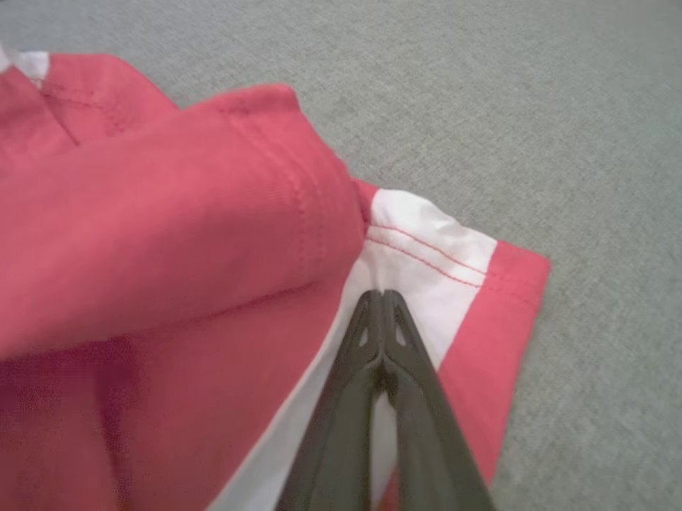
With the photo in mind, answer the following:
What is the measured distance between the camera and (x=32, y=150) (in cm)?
10.8

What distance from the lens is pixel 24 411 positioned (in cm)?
8.0

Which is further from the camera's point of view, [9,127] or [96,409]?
[9,127]

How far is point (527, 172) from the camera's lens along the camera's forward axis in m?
0.135

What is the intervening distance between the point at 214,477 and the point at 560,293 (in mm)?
116

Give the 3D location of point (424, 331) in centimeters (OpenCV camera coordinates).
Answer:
(2.4, 2.2, 9.7)

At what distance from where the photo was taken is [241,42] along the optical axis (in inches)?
6.07

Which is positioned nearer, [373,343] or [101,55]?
[373,343]

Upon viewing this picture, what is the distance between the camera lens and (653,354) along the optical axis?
106mm

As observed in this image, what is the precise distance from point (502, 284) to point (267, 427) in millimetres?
78

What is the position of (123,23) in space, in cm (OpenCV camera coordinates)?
(-9.3, -10.0, 15.7)

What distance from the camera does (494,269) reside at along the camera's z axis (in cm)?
10.6

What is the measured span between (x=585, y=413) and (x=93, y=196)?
5.33 inches

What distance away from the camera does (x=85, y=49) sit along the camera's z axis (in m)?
0.145

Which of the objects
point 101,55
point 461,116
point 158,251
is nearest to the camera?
point 158,251

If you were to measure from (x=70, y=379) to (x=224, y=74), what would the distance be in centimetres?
11.7

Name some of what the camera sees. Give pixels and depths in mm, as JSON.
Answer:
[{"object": "garment", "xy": [173, 213], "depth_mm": 70}]

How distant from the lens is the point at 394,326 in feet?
0.275
